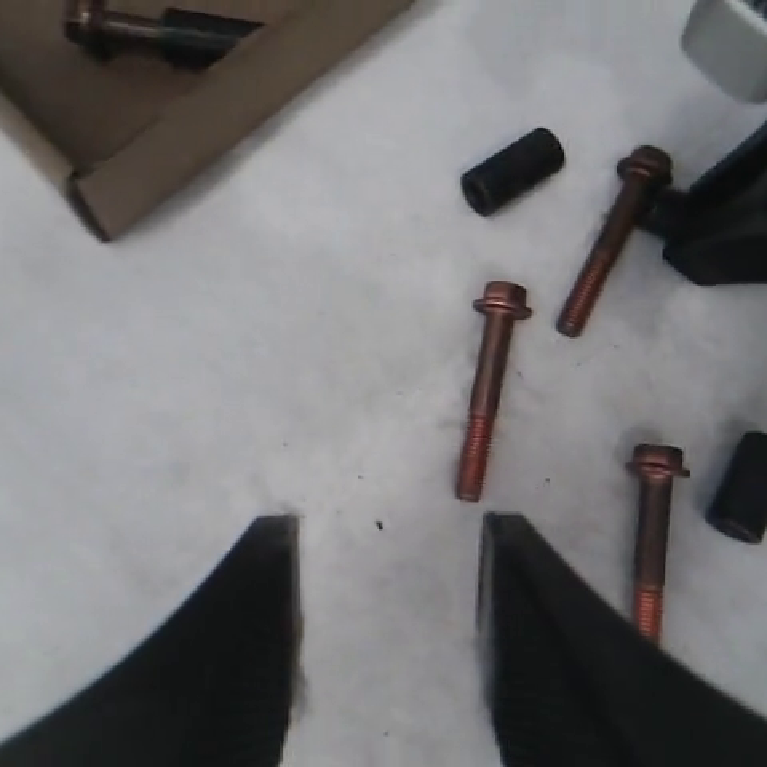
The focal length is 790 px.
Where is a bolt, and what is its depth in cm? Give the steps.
Pixel: (486, 392)
Edge pixels: (457, 473), (509, 282)
Apparent size = sqrt((509 - 457)**2 + (473 - 282)**2) = 198 px
True size ~ 7.1 cm
Distance = focal length * true size / apparent size = 790 * 7.1 / 198 = 28.3 cm
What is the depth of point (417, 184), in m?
0.306
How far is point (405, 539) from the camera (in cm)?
27.3
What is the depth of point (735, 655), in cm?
27.6
